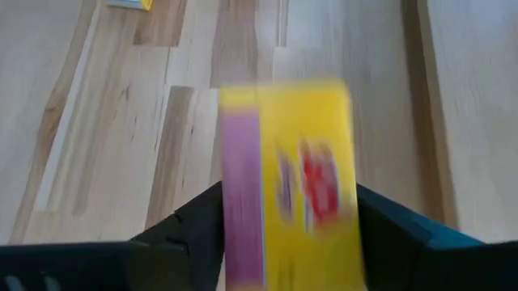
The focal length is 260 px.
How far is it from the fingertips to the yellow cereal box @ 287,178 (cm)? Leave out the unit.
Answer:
3.0
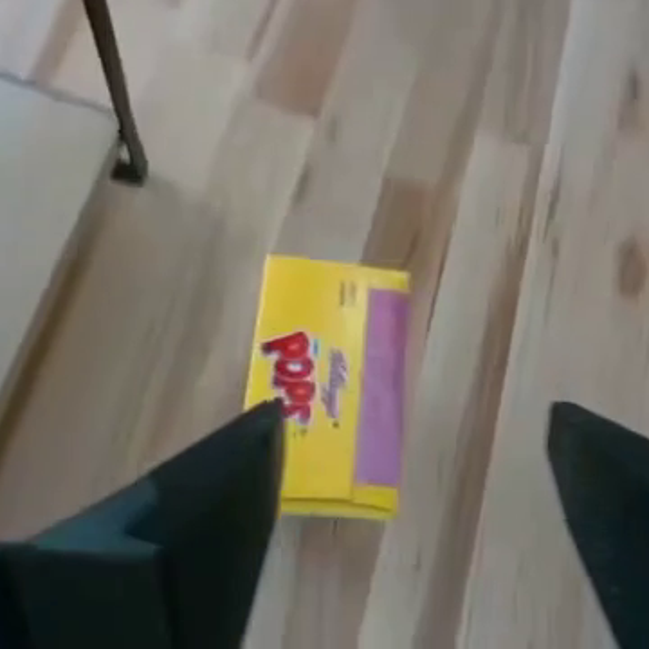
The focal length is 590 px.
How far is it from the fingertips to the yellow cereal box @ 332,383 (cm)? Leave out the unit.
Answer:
5.2
